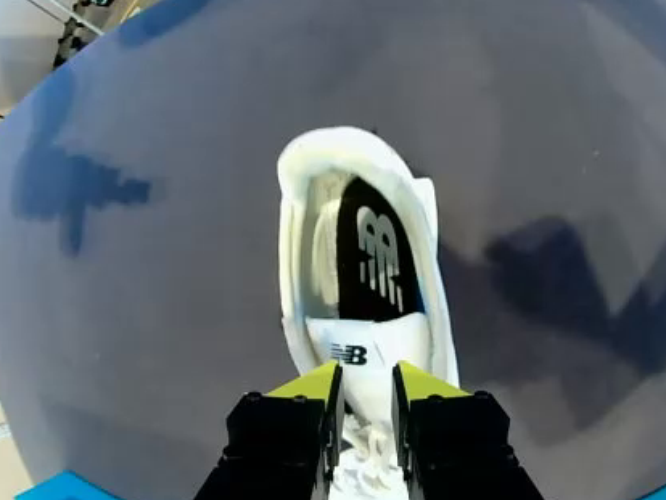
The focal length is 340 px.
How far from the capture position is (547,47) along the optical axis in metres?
0.205

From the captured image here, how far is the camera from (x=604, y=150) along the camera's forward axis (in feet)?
0.643

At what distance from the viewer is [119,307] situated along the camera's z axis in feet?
0.966

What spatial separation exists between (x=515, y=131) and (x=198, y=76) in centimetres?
28.3

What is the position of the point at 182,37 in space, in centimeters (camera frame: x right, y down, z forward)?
(-16.8, -22.1, 28.6)

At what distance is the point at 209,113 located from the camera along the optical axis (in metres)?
0.272

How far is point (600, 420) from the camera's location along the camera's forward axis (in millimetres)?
192

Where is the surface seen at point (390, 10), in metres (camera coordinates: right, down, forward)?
(0.044, -0.205, 0.236)

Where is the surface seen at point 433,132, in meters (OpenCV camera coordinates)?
(0.072, -0.085, 0.228)

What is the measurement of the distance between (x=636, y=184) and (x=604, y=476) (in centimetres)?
27.0

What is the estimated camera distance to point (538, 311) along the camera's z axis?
0.687ft

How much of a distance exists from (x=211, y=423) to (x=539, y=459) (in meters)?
0.286

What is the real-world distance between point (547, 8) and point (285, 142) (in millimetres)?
269

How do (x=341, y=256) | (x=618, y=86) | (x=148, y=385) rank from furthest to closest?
(x=148, y=385) → (x=618, y=86) → (x=341, y=256)

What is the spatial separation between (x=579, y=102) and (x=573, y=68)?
33mm

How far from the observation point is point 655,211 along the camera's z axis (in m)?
0.183

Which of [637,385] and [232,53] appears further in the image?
[232,53]

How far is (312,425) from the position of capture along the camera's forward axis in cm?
7.9

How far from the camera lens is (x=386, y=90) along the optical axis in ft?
0.776

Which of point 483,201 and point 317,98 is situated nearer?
point 483,201

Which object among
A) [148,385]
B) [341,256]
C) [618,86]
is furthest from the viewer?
[148,385]

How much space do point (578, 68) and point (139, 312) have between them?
17.85 inches

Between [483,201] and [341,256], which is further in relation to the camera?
[483,201]
